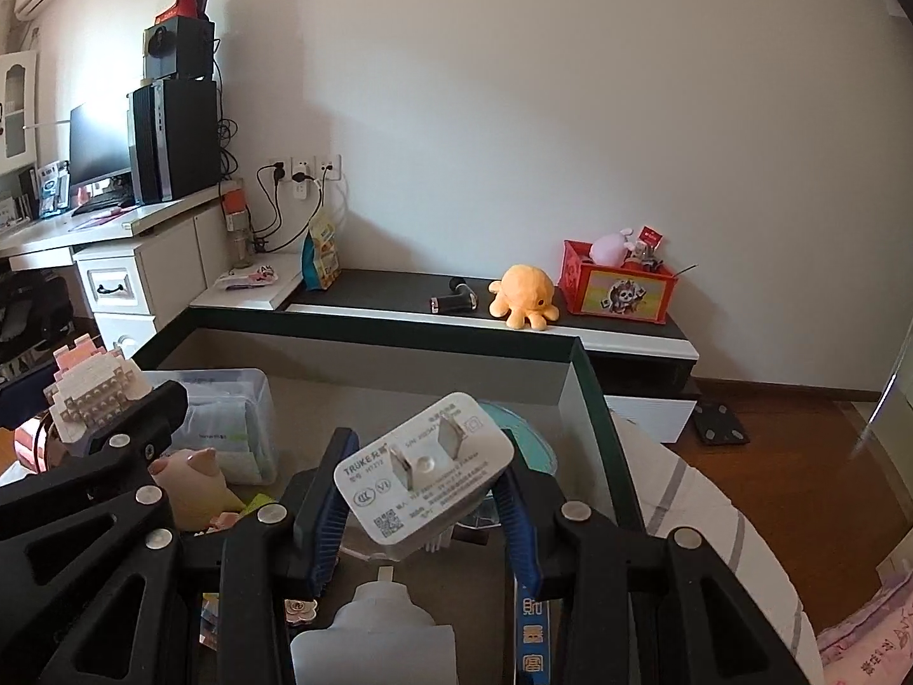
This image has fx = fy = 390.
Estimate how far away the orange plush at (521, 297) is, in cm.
102.9
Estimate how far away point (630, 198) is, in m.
1.067
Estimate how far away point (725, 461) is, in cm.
104.8
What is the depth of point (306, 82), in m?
0.997
